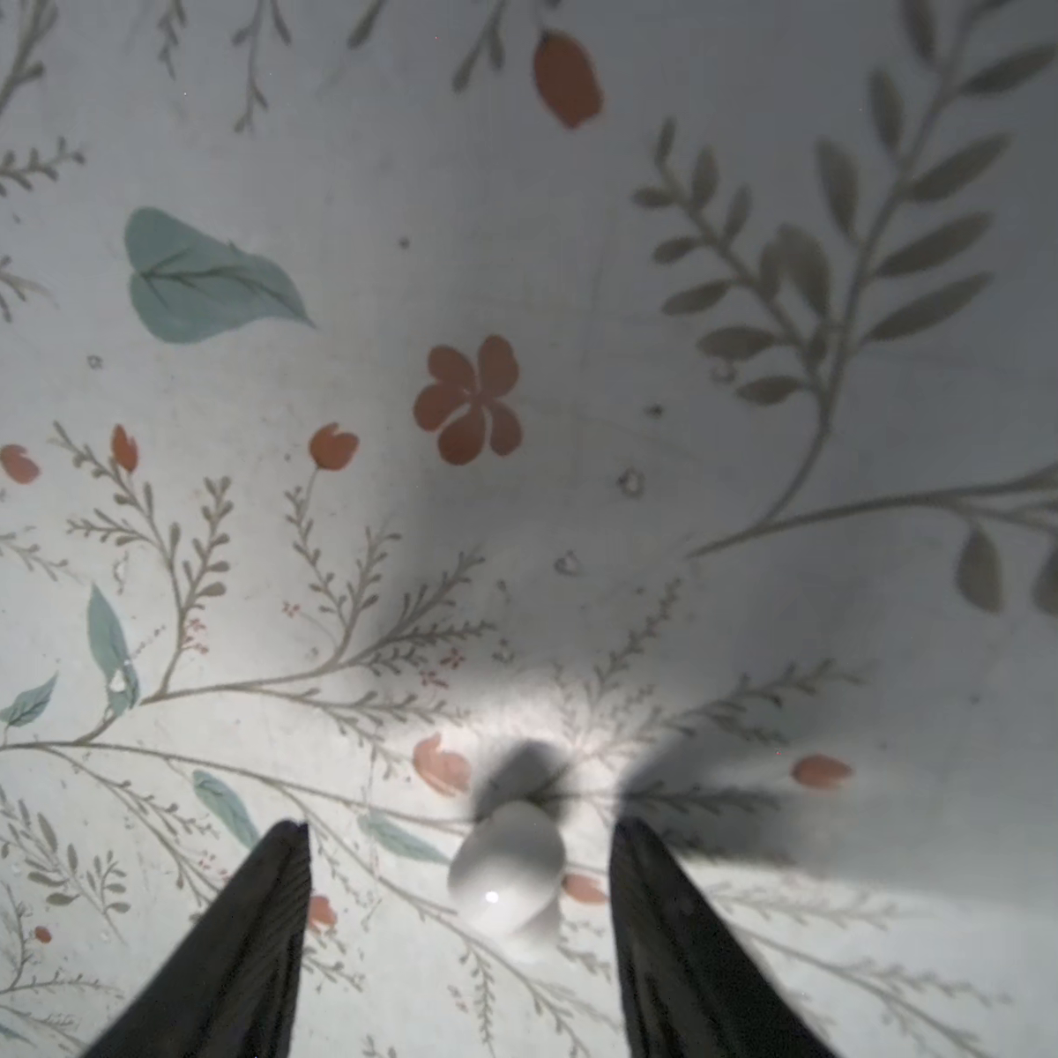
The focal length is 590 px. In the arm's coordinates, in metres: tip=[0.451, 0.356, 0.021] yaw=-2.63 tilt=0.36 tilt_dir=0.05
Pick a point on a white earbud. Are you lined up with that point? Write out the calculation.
White earbud: pixel (507, 866)
Where the gripper would land: (469, 858)
Gap right in the image: about 0.007 m
Gap up in the image: about 0.002 m
Image right, in the arm's axes = (cos(yaw), sin(yaw)) = (cos(-2.63), sin(-2.63)) = (-0.872, -0.490)
Image up, in the arm's axes = (-sin(yaw), cos(yaw)) = (0.490, -0.872)
Move = gap right * image right + gap up * image up = 0.007 * (-0.872, -0.490) + 0.002 * (0.490, -0.872) = (-0.005, -0.005) m
Goal = tip + move = (0.451, 0.356) + (-0.005, -0.005) = (0.446, 0.351) m
Length of the move = sqrt((-0.005)^2 + (-0.005)^2) = 0.007 m
Lined up (within 0.02 m)? 0.007 < 0.02, so yes
